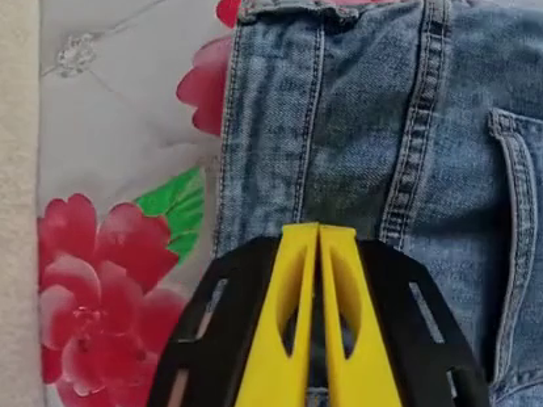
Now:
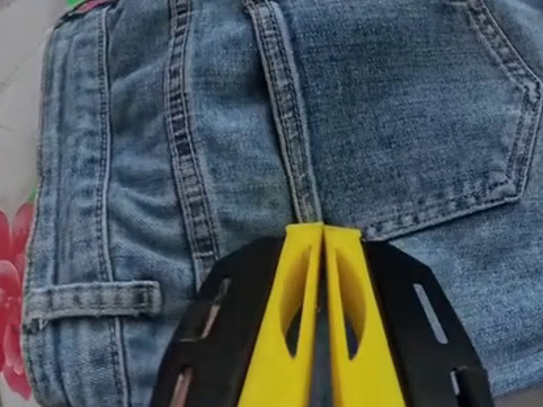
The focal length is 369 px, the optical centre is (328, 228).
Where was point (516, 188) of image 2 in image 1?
out of view
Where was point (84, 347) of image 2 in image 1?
out of view
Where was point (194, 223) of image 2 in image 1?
hidden
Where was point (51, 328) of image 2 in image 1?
out of view
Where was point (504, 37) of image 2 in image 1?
out of view
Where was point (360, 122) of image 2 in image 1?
out of view
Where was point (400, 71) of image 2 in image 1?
out of view
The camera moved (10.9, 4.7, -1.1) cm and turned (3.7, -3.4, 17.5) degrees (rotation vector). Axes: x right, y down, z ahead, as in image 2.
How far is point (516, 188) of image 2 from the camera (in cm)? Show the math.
Match in image 1: out of view, so can't triangulate
Depth ≈ 16.6 cm
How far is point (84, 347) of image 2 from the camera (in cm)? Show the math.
Match in image 1: out of view, so can't triangulate
Depth ≈ 11.9 cm
